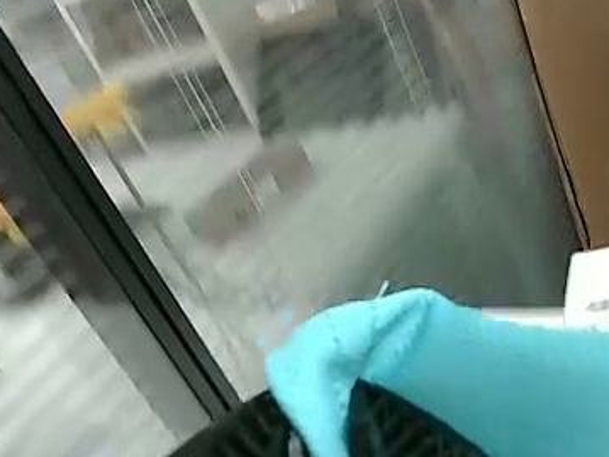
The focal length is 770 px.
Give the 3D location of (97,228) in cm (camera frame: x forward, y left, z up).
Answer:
(60.9, 15.9, 0.0)

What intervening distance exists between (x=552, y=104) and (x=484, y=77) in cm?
16.2

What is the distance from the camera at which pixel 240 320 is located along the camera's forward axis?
74.0 cm

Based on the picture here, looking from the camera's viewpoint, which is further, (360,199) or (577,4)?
(577,4)

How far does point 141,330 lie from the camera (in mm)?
646

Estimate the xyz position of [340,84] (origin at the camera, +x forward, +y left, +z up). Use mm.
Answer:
(863, -40, 160)

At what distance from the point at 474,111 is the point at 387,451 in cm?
99.6

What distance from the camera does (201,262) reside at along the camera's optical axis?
71.0 centimetres

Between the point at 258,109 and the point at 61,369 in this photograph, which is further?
the point at 258,109

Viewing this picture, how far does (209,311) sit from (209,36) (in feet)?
0.84

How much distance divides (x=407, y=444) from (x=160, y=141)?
60.3cm

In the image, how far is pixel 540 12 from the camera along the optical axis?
1.15 meters

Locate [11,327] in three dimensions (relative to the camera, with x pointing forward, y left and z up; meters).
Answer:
(0.570, 0.211, -0.071)

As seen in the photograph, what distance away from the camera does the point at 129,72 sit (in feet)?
2.19

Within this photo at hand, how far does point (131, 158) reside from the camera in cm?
66.3

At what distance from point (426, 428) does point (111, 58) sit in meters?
0.59

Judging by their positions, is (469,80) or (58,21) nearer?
(58,21)

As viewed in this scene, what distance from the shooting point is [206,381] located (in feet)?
2.28

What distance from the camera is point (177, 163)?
0.70 meters

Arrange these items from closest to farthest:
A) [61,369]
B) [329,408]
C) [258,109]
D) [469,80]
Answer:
[329,408], [61,369], [258,109], [469,80]

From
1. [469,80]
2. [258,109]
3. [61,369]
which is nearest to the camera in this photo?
[61,369]

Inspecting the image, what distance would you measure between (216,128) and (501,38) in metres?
0.55

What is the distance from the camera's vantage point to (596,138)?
1294 millimetres
